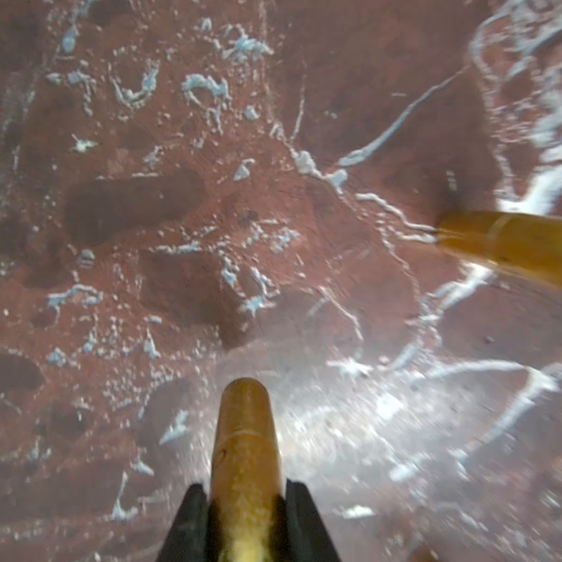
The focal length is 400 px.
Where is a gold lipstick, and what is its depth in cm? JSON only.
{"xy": [248, 558], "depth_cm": 7.7}
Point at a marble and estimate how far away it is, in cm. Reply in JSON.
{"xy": [74, 166], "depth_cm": 14.8}
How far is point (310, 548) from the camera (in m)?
0.071
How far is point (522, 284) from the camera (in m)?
0.174
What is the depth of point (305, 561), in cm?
6.9
